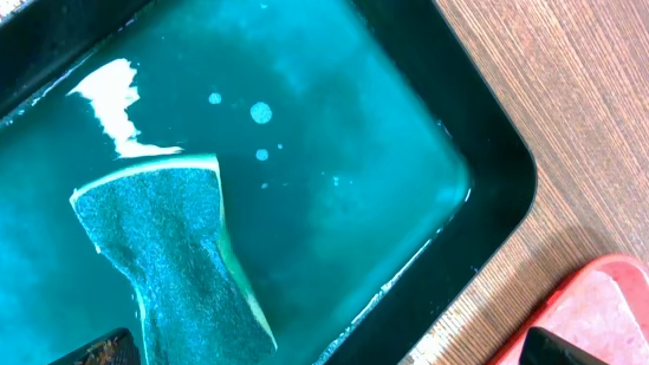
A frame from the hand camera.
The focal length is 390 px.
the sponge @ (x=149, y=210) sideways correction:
7 cm to the left.
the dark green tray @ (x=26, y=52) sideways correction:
10 cm to the left.
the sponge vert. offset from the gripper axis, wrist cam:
1 cm up.
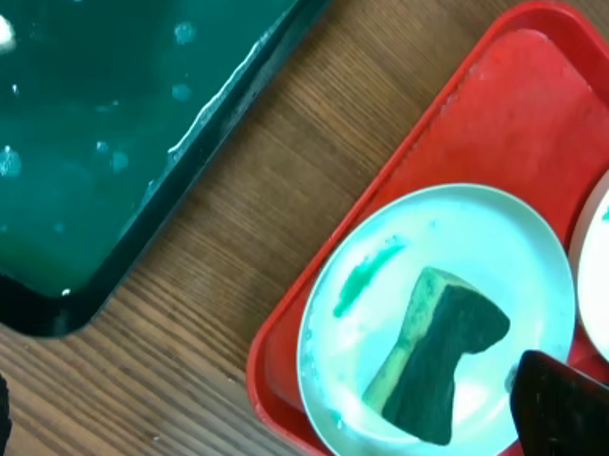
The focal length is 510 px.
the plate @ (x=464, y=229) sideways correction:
12 cm to the right.
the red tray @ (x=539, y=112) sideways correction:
17 cm to the right.
